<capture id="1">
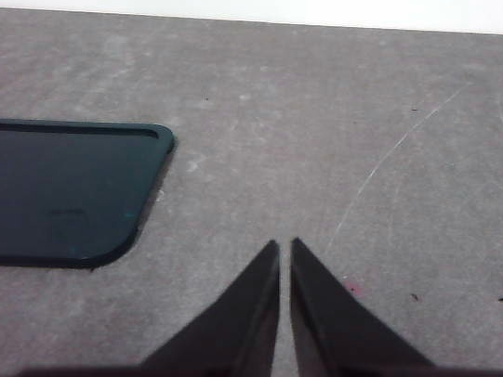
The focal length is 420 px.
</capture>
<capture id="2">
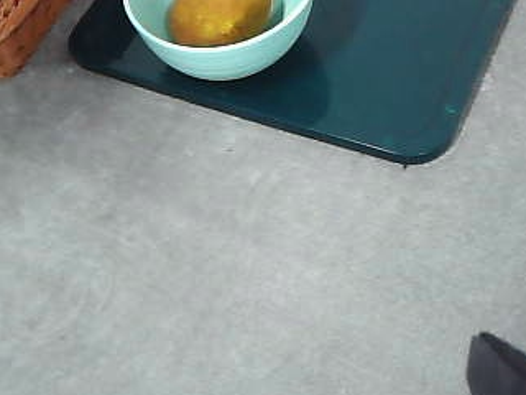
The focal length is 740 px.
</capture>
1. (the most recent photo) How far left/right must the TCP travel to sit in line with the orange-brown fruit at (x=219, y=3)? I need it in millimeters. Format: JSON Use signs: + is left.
{"left_mm": -14}
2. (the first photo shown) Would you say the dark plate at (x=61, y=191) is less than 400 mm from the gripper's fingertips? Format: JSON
{"estimate": true}
